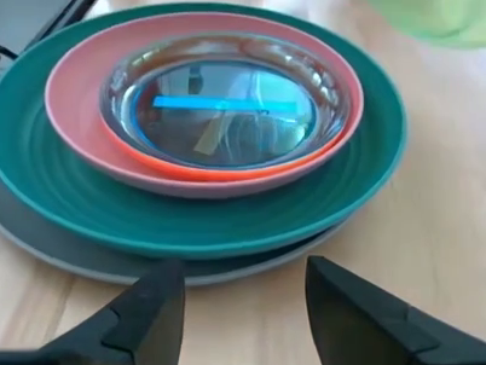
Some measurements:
Centering the claw on the large opaque pink plate at (81,106) means moving it 8.8cm to the left and 3.4cm up.
Considering the large opaque dark green plate at (64,178) and the large opaque grey plate at (40,243), the one nearest the gripper tips turns out to be the large opaque grey plate.
For the fingertips to be even with the large opaque pink plate at (81,106), the arm must advance 15.5cm.
